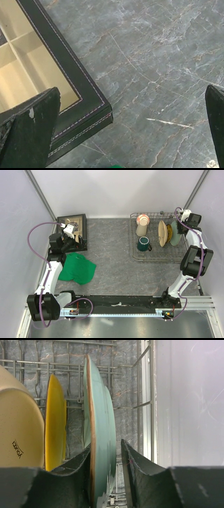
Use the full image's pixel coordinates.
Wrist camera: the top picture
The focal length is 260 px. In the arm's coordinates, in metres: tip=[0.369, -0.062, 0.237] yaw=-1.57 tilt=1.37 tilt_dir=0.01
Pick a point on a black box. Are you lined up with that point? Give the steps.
Black box: at (83, 95)
Going straight down, the gripper lands at: (136, 152)
Gap right in the image ≈ -0.062 m
Gap up in the image ≈ 0.051 m
Image right, in the arm's axes = (cos(yaw), sin(yaw)) = (cos(-1.57), sin(-1.57)) = (0.001, -1.000)
Image up, in the arm's axes = (-sin(yaw), cos(yaw)) = (1.000, 0.001)
Move = gap right × image right + gap up × image up = -0.062 × (0.001, -1.000) + 0.051 × (1.000, 0.001) = (0.051, 0.062) m
Target = tip + move = (0.369, -0.062) + (0.051, 0.062) = (0.420, 0.000) m
Distance to move = √(0.051² + 0.062²) = 0.080 m
Lined up (within 0.02 m)? 0.080 ≥ 0.02, so no
